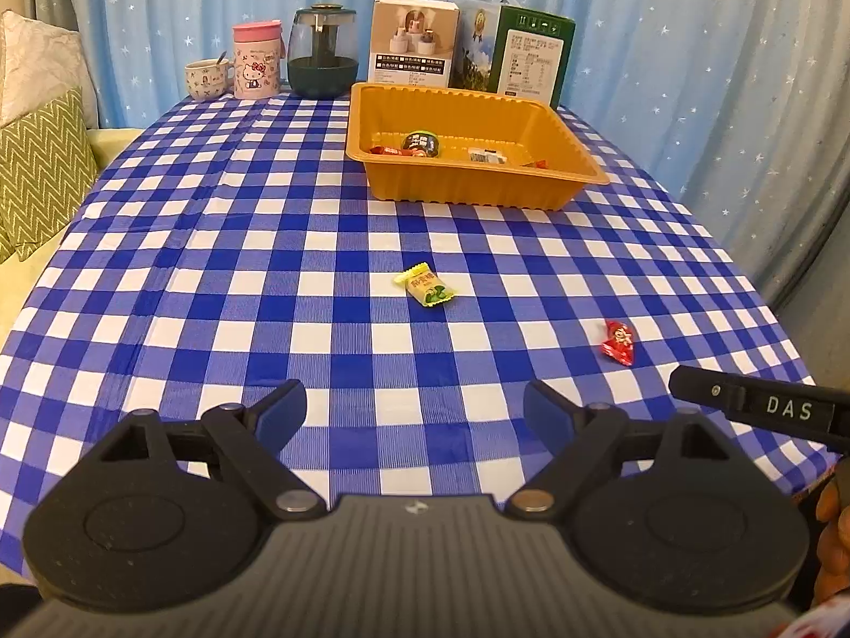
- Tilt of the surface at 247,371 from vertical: 90°
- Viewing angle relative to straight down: 42°
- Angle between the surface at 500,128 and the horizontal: 81°
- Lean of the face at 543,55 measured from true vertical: 2°
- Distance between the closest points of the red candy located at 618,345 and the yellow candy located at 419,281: 124 mm
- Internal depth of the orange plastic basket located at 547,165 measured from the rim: 64 mm
